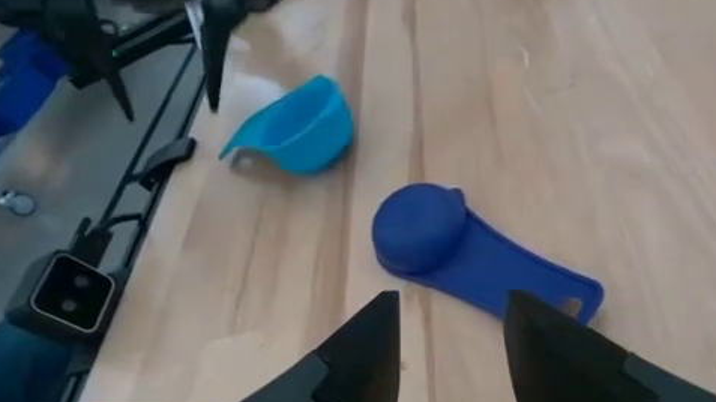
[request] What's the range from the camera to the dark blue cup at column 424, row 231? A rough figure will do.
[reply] The dark blue cup at column 424, row 231 sits about 9 inches away.
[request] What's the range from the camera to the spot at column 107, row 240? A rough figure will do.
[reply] The spot at column 107, row 240 sits about 15 inches away.
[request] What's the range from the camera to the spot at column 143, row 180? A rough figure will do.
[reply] The spot at column 143, row 180 sits about 18 inches away.
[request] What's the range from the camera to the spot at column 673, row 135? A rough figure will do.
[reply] The spot at column 673, row 135 sits about 8 inches away.
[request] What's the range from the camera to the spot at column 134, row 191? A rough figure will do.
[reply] The spot at column 134, row 191 sits about 18 inches away.
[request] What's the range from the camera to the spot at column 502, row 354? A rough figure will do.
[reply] The spot at column 502, row 354 sits about 8 inches away.
